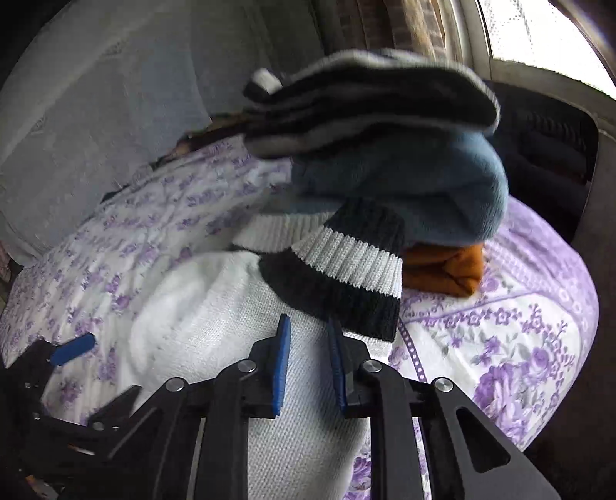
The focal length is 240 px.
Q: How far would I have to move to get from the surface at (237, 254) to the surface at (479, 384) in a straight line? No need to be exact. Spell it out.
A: Seven inches.
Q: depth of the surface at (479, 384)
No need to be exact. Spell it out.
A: Four inches.
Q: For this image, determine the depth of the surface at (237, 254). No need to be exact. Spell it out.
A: Six inches.
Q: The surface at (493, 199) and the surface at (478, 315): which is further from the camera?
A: The surface at (478, 315).
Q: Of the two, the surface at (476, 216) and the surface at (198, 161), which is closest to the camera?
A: The surface at (476, 216).
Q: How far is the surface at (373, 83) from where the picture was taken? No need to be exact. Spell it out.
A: Four inches.
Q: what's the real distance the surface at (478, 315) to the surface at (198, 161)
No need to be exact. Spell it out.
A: Twenty-seven inches.
